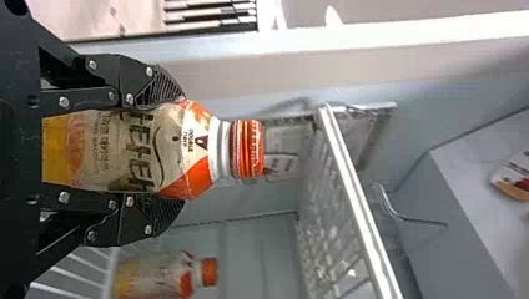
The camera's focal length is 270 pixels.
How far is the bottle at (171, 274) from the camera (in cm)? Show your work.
Real size ≈ 13.1 cm
Opposite edges: (115, 274), (217, 274)
Size in the image = 217 − 115 = 102 px
Depth = focal length × real size ÷ size in the image = 270 × 13.1 ÷ 102 = 34.7 cm
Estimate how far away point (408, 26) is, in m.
0.28
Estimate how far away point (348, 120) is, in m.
0.33
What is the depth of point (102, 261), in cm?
33.7
